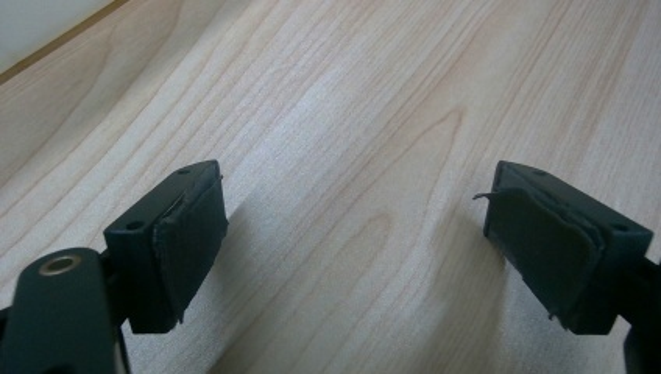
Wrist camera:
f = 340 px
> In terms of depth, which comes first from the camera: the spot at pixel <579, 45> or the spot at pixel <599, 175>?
spot at pixel <599, 175>
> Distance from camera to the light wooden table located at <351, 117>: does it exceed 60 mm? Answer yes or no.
yes
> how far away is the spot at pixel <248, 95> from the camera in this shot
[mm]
122
